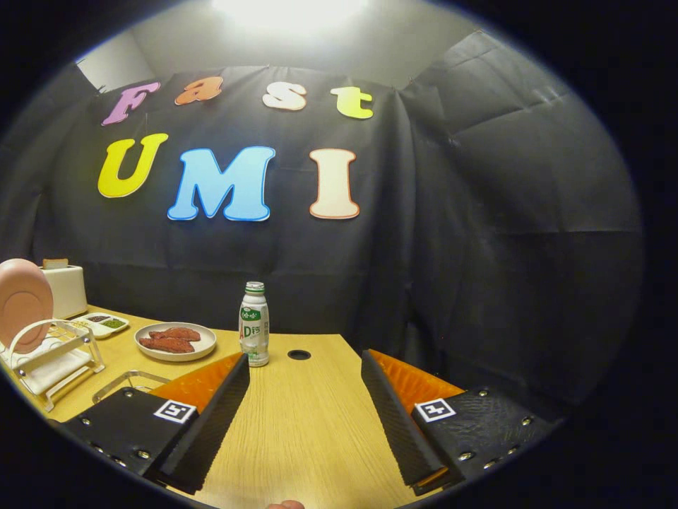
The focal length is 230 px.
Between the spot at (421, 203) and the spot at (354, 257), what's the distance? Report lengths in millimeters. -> about 341 millimeters
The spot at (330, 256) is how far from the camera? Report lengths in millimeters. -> about 726 millimeters
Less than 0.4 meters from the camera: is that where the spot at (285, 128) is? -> no
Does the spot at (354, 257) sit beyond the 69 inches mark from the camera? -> no
